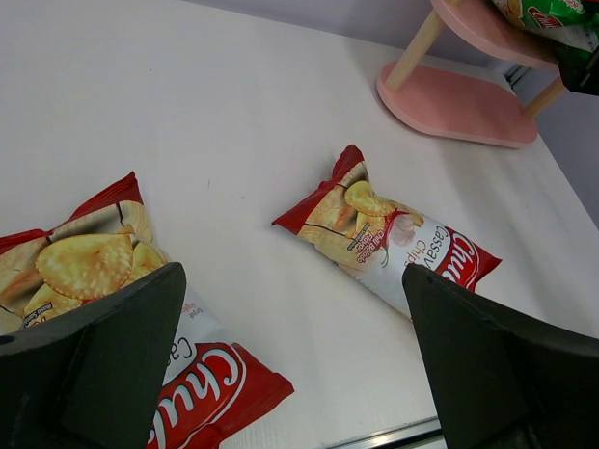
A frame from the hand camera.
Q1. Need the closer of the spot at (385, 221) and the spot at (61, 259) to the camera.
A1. the spot at (61, 259)

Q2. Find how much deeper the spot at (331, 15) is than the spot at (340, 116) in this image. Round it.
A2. approximately 0.10 m

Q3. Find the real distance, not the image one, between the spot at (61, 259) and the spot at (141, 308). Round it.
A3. approximately 0.24 m

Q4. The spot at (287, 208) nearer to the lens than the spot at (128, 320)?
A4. no

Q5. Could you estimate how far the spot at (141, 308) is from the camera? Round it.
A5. approximately 0.11 m

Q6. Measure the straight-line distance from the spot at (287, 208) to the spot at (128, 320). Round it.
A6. approximately 0.41 m

